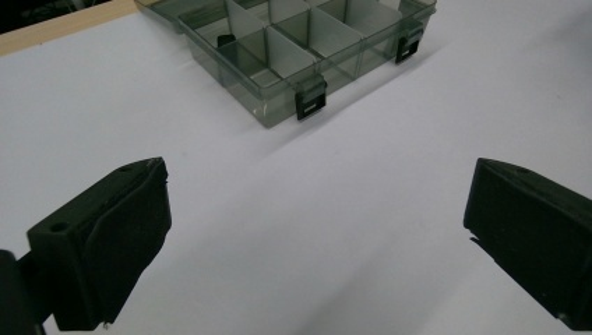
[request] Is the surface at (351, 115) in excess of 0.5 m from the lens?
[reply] No.
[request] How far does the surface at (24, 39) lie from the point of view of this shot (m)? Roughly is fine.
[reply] 0.31 m.
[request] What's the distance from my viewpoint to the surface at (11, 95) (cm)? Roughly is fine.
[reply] 26 cm.
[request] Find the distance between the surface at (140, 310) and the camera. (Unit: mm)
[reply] 159 mm.
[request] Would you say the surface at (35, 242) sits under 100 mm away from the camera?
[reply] Yes.
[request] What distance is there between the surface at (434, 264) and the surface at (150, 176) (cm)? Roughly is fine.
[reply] 16 cm.
